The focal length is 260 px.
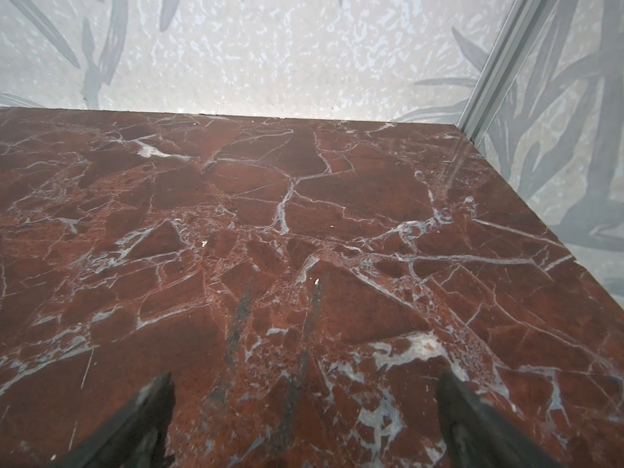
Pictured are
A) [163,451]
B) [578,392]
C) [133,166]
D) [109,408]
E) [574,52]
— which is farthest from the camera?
[574,52]

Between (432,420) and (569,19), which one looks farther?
(569,19)

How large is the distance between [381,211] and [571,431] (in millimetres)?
192

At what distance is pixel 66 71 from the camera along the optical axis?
1.200 feet

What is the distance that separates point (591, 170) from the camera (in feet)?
0.974

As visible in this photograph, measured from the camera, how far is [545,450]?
0.497ft

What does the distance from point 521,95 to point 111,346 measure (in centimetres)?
53.1

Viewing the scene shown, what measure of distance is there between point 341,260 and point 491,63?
0.384 meters

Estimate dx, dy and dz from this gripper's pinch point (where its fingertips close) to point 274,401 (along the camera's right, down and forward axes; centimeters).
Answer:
(-1.7, 4.1, 5.9)

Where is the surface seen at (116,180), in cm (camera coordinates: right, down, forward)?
(-20.6, -5.3, 27.1)

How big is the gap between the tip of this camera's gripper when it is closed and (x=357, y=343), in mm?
96

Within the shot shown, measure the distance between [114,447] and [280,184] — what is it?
9.77 inches

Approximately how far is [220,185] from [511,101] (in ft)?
1.392

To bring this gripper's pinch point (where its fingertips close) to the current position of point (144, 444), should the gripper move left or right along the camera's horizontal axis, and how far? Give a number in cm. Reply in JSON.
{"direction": "left", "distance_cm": 4.5}

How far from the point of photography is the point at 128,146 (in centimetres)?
31.3

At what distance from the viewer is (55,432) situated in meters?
0.133

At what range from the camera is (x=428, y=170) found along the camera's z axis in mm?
335

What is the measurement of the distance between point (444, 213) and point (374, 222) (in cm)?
8.2

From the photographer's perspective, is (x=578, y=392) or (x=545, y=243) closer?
(x=578, y=392)

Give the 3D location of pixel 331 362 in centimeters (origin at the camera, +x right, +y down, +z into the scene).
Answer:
(1.2, 7.8, 17.1)

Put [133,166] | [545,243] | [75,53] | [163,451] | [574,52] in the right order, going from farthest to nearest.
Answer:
[75,53] > [574,52] > [133,166] > [545,243] > [163,451]

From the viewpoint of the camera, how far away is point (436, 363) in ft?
0.582

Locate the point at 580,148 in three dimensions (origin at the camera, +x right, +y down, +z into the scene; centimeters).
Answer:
(30.0, -9.0, 30.8)

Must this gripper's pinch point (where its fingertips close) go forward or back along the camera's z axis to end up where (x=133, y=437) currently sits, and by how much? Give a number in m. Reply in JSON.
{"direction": "back", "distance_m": 0.024}

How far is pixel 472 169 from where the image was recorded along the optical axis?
345mm

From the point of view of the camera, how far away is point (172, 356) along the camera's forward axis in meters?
0.163

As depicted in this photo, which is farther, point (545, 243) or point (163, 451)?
point (545, 243)
